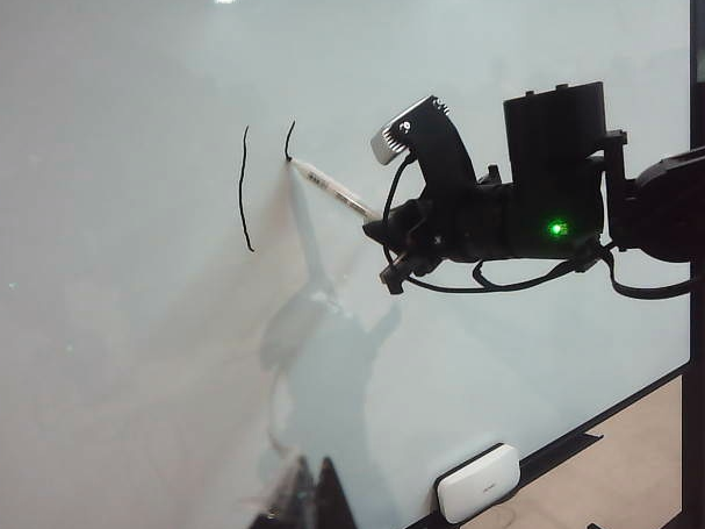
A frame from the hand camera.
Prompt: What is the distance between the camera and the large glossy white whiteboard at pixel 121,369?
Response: roughly 49 centimetres

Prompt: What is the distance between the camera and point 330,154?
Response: roughly 55 centimetres

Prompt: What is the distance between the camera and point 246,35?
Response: roughly 49 centimetres

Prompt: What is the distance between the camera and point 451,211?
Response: roughly 41 centimetres

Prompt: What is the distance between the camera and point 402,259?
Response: roughly 41 centimetres

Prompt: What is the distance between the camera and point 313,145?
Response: roughly 54 centimetres

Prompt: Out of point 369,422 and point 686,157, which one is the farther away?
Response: point 369,422

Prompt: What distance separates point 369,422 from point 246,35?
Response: roughly 44 centimetres

